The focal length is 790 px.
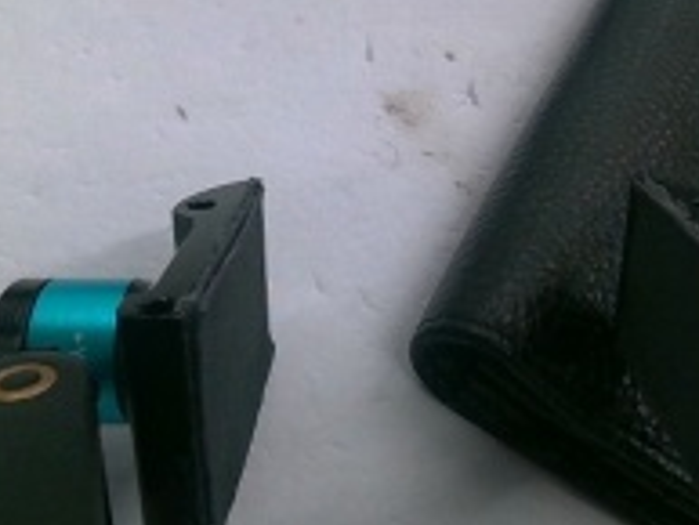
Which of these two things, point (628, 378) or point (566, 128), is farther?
point (566, 128)

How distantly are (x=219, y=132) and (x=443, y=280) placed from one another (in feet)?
0.139

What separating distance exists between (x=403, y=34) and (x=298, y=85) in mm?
27

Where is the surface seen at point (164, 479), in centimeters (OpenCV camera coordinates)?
(-1.6, 1.9, 7.2)

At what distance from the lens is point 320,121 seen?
0.433ft

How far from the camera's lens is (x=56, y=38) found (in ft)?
0.403

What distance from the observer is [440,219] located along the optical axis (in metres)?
0.130

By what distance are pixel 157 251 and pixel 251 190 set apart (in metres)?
0.024

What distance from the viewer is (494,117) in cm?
14.6

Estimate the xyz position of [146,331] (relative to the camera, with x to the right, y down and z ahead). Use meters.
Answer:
(-0.017, 0.006, 0.067)

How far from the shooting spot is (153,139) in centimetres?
12.0

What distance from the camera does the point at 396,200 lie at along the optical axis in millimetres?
129

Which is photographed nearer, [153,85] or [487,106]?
[153,85]

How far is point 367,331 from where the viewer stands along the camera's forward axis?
116 mm

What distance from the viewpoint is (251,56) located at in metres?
0.134

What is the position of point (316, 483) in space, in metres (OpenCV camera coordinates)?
(-0.004, 0.029, 0.103)

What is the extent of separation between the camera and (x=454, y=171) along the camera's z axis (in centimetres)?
13.6

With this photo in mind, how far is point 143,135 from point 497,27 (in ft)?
0.258

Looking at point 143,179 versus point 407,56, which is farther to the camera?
point 407,56

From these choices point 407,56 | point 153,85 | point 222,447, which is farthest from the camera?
point 407,56

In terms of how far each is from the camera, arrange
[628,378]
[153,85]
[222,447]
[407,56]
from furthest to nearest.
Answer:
1. [407,56]
2. [153,85]
3. [628,378]
4. [222,447]

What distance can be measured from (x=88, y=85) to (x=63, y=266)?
0.031 meters

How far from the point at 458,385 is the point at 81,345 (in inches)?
2.13
